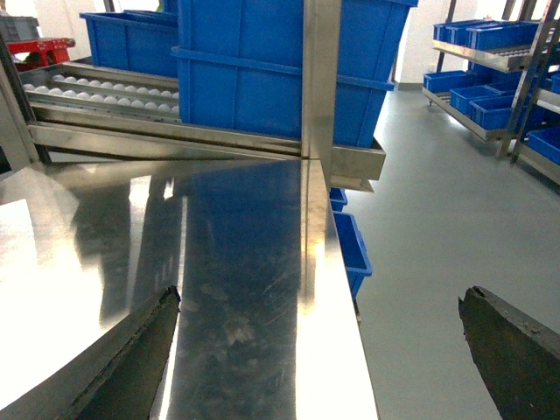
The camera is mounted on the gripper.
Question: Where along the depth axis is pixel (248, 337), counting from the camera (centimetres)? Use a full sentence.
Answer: From where the picture was taken, pixel (248, 337) is about 33.8 centimetres away.

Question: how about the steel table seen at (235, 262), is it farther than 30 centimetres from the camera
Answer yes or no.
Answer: yes

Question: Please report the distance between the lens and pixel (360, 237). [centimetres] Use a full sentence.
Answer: Pixel (360, 237) appears at a camera distance of 119.5 centimetres.

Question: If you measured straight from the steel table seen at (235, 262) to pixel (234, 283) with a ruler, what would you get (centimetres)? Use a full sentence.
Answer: The distance of the steel table seen at (235, 262) from pixel (234, 283) is about 4.1 centimetres.

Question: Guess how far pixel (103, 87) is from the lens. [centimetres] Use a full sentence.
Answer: The camera sees pixel (103, 87) at a depth of 104.5 centimetres.

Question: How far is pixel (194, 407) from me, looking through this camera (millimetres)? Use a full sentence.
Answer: In this image, the depth of pixel (194, 407) is roughly 278 millimetres.

